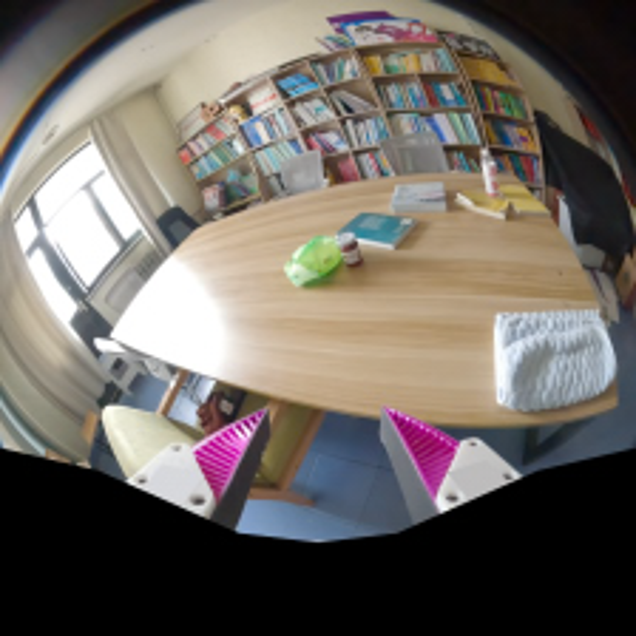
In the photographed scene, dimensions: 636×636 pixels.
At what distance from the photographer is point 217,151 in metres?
2.16

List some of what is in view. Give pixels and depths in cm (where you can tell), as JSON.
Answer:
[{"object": "small bottle", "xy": [489, 177], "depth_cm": 64.1}, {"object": "window", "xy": [80, 214]}, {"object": "folded light grey towel", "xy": [555, 359]}, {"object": "round wooden table", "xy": [342, 313], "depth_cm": 59.9}, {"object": "blue-green book", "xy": [376, 228], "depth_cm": 77.2}]

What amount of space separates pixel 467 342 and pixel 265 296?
0.59 meters

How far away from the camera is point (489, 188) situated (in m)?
0.68

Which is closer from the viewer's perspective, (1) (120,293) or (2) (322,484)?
(2) (322,484)

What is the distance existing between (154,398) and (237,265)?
1.44 meters

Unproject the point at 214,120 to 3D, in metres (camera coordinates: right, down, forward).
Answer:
(-1.124, -2.128, 1.833)

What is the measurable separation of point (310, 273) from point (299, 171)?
6.080 ft

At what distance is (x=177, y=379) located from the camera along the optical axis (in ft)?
2.71

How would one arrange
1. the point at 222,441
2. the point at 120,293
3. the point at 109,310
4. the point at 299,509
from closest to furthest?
the point at 222,441, the point at 299,509, the point at 120,293, the point at 109,310

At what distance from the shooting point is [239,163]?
2.30m

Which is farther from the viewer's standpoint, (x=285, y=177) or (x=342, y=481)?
(x=285, y=177)

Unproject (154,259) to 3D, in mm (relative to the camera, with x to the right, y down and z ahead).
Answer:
(-1712, -604, 2134)

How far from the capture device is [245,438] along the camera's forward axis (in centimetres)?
11.5

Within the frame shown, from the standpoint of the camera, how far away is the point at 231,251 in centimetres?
117.4

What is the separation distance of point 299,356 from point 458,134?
209.5cm

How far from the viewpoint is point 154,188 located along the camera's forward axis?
79.11 inches

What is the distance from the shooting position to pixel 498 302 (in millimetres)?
445
